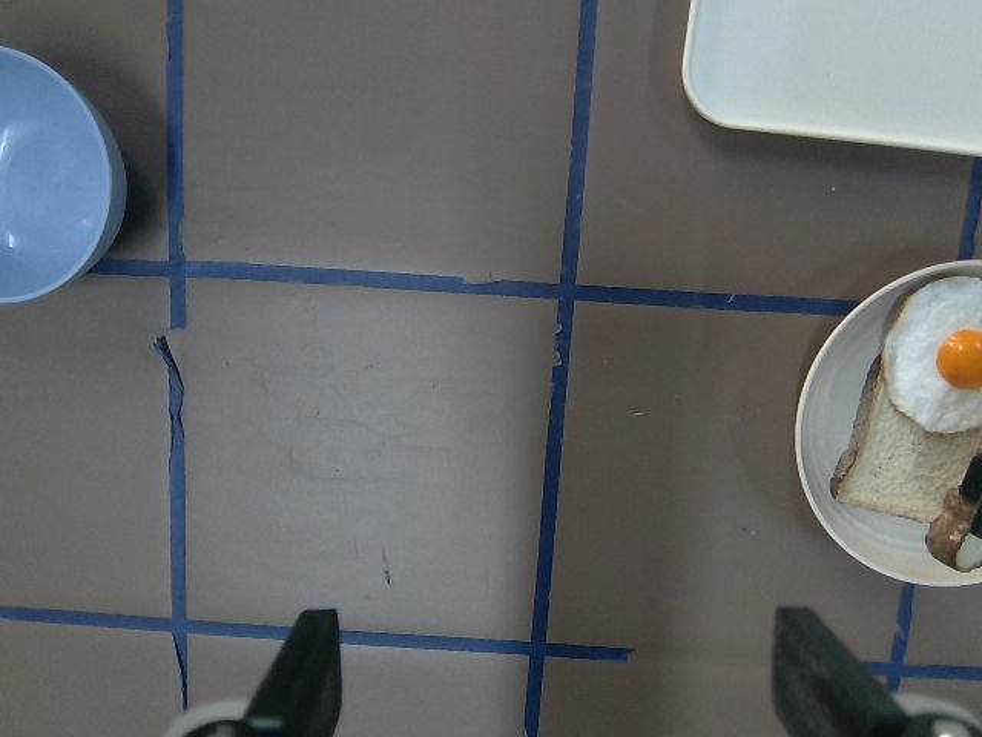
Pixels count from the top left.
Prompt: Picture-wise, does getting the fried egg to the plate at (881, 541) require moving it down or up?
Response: down

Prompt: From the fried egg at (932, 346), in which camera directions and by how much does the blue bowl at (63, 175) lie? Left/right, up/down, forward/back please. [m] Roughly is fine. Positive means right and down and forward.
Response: (-0.51, -0.10, +0.01)

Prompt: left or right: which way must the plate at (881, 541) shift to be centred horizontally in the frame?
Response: left

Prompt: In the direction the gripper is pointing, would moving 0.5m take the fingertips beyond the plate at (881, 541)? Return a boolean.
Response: True

